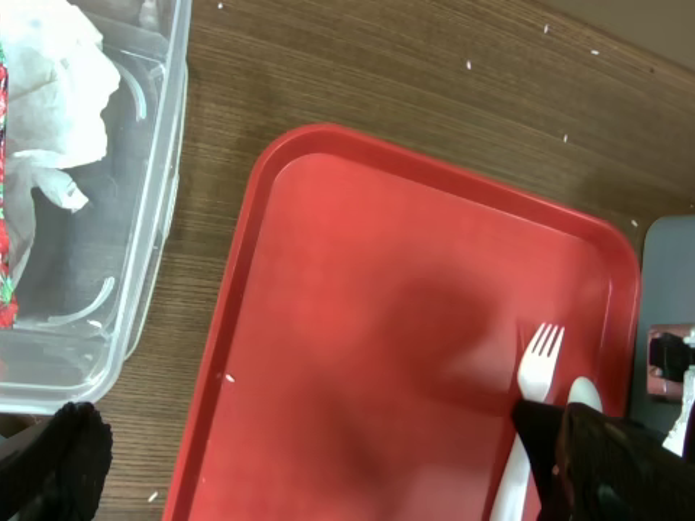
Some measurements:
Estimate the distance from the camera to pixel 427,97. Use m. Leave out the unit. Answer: 0.326
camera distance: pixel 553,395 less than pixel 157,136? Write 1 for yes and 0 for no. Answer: 0
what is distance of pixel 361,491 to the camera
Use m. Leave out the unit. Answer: 0.294
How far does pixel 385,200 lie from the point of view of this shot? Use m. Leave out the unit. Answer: 0.308
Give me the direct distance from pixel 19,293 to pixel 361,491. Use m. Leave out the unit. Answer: 0.228
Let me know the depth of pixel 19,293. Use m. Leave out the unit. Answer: 0.238
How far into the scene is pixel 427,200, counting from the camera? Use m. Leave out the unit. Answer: 0.317
